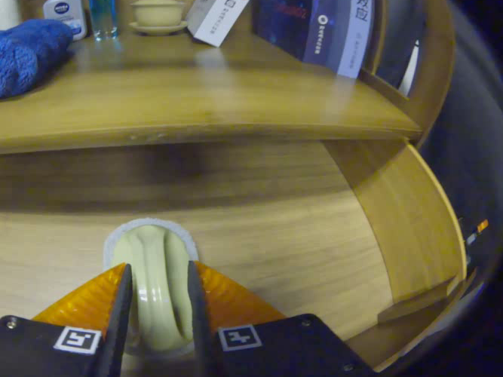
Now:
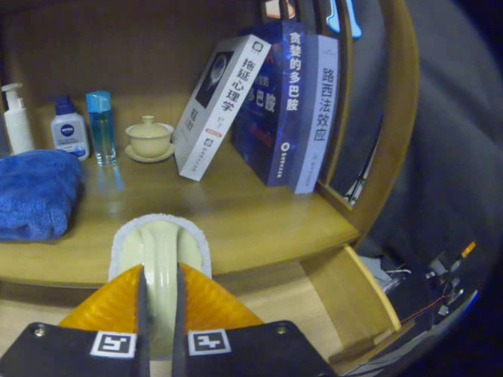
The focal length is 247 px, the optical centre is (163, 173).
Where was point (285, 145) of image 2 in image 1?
[323, 18]
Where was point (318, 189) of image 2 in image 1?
[363, 76]
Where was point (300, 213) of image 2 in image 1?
[345, 89]
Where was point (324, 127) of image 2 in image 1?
[365, 8]
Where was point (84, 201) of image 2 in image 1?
[71, 62]
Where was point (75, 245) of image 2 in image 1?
[43, 96]
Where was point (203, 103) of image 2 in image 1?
out of view
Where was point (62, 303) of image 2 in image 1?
[31, 205]
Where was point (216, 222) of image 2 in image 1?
[247, 77]
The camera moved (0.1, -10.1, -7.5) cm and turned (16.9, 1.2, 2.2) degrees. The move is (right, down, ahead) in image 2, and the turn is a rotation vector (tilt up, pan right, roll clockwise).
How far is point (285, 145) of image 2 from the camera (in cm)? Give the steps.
Match in image 1: (323, 18)
Lens distortion: too large to triangulate
Estimated depth: about 30.6 cm
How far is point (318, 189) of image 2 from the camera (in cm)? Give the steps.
Match in image 1: (363, 76)
Lens distortion: too large to triangulate
Estimated depth: about 30.9 cm
